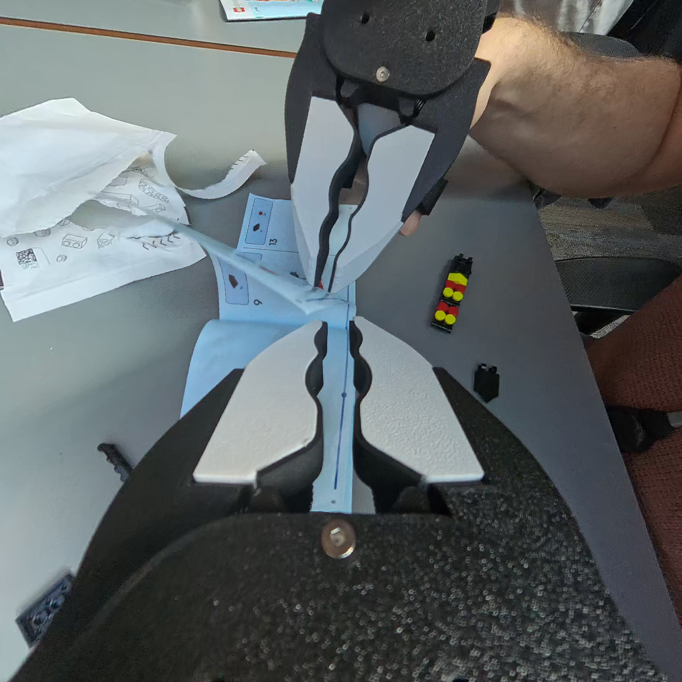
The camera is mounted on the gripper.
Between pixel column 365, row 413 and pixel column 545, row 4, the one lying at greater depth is pixel column 545, row 4.
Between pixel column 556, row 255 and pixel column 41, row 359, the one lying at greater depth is pixel column 556, row 255.
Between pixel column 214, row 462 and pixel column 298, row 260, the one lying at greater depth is pixel column 298, row 260.
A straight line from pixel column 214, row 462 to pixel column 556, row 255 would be 1.583 metres long.
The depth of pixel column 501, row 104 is 0.210 metres.
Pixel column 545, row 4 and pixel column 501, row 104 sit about 0.629 metres from each other.
